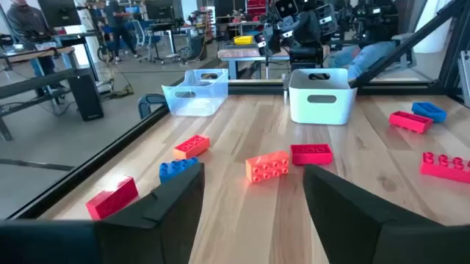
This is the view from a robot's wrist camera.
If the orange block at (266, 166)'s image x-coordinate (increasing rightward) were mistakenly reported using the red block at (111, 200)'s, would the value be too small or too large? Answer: Too small.
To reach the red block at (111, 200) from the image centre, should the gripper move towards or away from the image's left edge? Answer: Towards.
